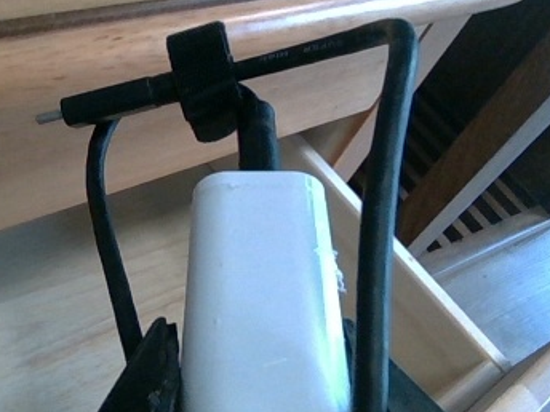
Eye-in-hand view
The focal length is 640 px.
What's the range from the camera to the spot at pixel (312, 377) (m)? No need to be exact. Approximately 0.08 m.
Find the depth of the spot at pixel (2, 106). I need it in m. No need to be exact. Estimated at 0.14 m.
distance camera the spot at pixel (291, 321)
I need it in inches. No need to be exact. Estimated at 3 in.
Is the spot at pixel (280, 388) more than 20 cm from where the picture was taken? no
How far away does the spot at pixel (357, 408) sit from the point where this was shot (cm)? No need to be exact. The depth is 8 cm.
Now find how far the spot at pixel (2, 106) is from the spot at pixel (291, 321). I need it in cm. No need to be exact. Close to 10 cm.
